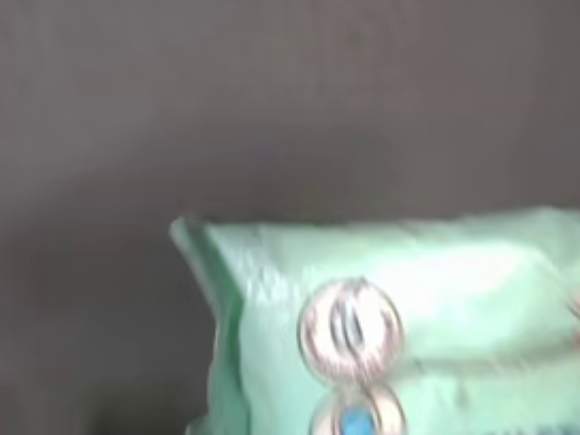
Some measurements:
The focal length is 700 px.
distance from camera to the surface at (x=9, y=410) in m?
0.124 m
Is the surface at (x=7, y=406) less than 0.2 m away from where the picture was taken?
yes
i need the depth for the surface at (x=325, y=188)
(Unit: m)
0.120 m
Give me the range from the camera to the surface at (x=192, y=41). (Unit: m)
0.115 m
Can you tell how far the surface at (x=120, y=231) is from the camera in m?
0.120 m
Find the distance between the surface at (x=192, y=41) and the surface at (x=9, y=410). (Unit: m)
0.071 m
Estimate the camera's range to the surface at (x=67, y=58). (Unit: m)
0.115 m
